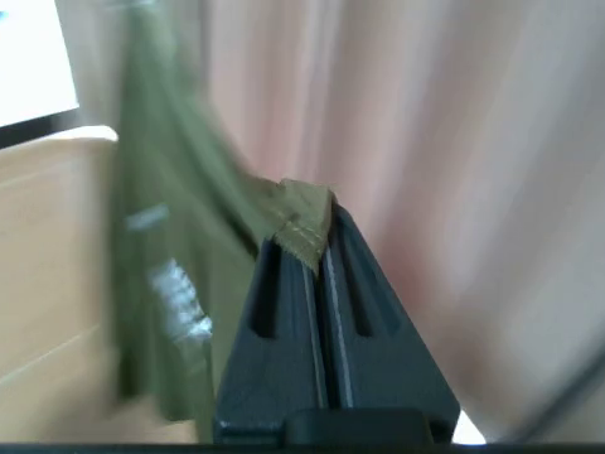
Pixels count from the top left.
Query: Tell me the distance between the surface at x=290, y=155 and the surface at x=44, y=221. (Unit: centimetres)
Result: 90.4 centimetres
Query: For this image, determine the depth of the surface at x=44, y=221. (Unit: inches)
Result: 49.5 inches
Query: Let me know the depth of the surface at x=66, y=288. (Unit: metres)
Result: 1.089 metres
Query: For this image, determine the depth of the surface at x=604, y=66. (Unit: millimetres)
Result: 495 millimetres
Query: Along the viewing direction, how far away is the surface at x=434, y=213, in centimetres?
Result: 74.5 centimetres
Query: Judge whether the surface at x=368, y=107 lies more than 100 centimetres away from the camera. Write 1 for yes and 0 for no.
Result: 0
